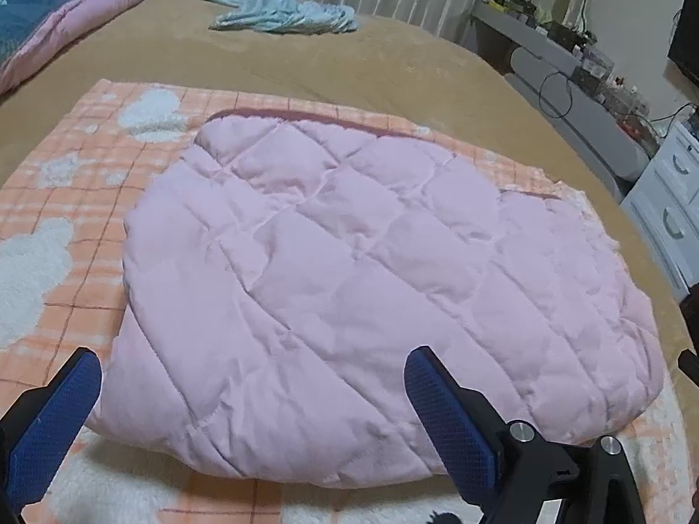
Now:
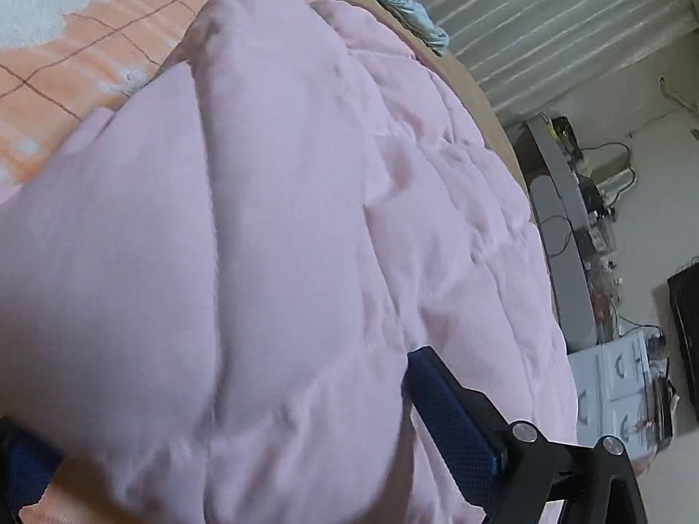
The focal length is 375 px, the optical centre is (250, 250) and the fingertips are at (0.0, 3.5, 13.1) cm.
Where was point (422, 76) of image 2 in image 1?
[290, 137]
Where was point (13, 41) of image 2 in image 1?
[49, 284]
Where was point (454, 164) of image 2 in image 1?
[329, 196]
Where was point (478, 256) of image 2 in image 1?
[360, 255]
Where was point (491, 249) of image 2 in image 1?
[378, 238]
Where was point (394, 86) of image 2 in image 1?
[269, 169]
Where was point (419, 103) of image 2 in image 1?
[293, 165]
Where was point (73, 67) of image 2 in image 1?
[92, 281]
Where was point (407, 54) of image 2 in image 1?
[274, 126]
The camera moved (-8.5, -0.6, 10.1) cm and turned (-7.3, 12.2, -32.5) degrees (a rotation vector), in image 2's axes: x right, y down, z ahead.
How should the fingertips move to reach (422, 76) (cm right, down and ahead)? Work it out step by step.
Same point in image 1: (290, 137)
Lens distortion: too large to triangulate
Estimated depth ~ 20.2 cm
Right of the camera ~ 11.0 cm
Down from the camera ~ -11.1 cm
From the fingertips = (right, down, depth) - fingertips = (11.0, -11.1, 20.2) - (0.0, 3.5, 13.1) = (11.0, -14.6, 7.1) cm
Is that point where the fingertips would close? no
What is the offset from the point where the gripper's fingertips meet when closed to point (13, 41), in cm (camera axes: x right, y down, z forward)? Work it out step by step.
Same point in image 1: (49, 284)
Lens distortion: too large to triangulate
Estimated depth ~ 15.0 cm
Right of the camera ~ -12.9 cm
Down from the camera ~ -11.4 cm
From the fingertips = (right, down, depth) - fingertips = (-12.9, -11.4, 15.0) - (0.0, 3.5, 13.1) = (-12.9, -14.9, 1.9) cm
Is that point where the fingertips would close? no
